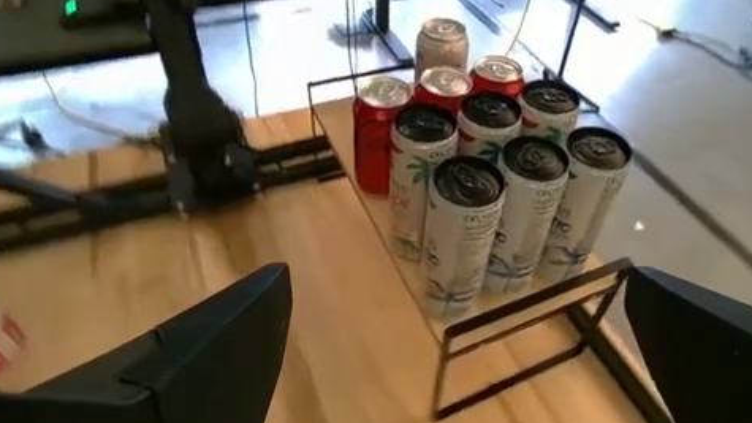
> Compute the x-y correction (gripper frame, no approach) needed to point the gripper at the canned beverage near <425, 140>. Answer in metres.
It's 0.010 metres left and 0.048 metres down in the gripper's frame.
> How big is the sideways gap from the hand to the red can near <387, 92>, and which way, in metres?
Close to 0.048 metres left.
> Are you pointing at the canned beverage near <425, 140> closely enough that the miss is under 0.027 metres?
nope
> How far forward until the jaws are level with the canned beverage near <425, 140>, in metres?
The canned beverage near <425, 140>: 0.312 metres.
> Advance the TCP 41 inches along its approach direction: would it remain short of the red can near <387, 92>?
nope
